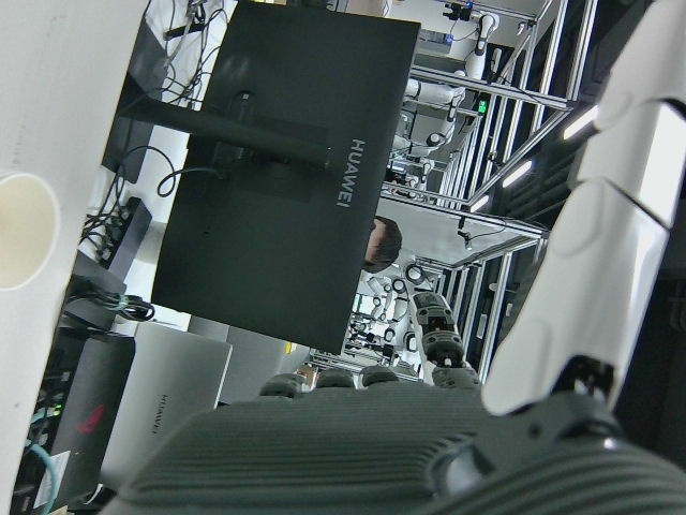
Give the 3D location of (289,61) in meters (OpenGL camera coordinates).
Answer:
(-0.088, 0.322, -0.803)

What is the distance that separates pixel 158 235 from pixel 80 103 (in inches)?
15.02

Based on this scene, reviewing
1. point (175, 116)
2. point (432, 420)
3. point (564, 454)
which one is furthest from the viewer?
point (175, 116)

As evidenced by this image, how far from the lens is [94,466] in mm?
776

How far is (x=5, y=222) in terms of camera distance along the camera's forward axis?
1.422 ft

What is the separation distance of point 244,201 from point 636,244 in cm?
73.2

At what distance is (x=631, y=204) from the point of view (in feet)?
0.300

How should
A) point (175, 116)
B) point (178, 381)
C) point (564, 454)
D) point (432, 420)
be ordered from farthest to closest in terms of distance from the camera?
point (178, 381), point (175, 116), point (432, 420), point (564, 454)

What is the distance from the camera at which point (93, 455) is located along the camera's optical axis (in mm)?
765

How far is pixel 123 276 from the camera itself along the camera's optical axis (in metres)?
0.767

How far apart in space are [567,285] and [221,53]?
0.813m

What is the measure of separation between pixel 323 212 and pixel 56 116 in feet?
1.272

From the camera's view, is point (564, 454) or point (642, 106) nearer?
point (564, 454)

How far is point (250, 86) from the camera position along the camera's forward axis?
0.803 meters

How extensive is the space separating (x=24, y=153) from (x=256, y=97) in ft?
1.389

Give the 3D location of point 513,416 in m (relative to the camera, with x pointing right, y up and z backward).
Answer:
(0.029, -0.027, -0.086)

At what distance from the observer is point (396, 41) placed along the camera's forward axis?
2.586 ft

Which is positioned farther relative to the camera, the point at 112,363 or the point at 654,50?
the point at 112,363

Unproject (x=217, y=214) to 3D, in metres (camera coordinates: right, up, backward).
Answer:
(-0.203, 0.075, -0.791)

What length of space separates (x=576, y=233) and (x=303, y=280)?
676 millimetres

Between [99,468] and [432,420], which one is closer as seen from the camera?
[432,420]

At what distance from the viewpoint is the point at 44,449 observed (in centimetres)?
63.4

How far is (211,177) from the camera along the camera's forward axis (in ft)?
2.590
